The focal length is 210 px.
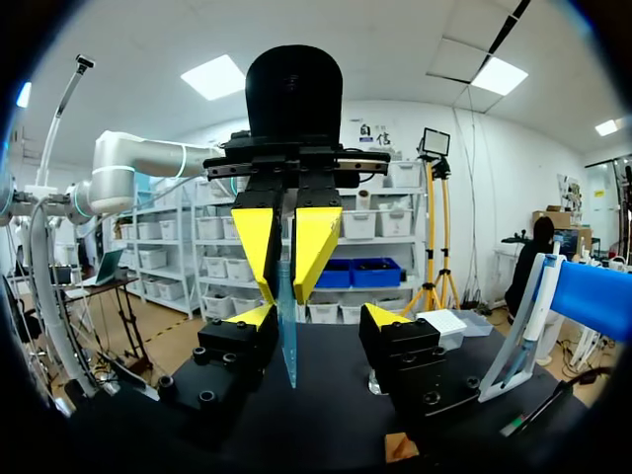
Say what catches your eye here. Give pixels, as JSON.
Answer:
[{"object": "clear test tube", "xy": [288, 336]}]

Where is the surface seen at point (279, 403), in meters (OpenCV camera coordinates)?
(-0.075, 0.322, 0.284)

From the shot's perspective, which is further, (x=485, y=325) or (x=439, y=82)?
(x=439, y=82)

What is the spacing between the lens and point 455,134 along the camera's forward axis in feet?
6.66

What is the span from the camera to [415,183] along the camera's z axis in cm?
166.5

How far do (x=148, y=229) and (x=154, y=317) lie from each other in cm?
119.1

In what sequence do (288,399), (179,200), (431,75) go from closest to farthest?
(288,399) → (431,75) → (179,200)

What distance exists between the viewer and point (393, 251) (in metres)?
2.21

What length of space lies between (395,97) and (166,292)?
12.825 ft

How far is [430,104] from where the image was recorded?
2.07m

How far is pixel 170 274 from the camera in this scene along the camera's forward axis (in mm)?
2108

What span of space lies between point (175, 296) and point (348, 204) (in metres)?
2.54

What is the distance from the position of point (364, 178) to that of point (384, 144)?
76.8 centimetres

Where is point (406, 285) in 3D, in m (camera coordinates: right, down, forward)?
(0.759, 0.487, 1.682)

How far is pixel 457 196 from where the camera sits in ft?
6.70

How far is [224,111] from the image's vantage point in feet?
7.30

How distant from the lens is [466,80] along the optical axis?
4.630ft

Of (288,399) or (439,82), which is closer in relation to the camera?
(288,399)
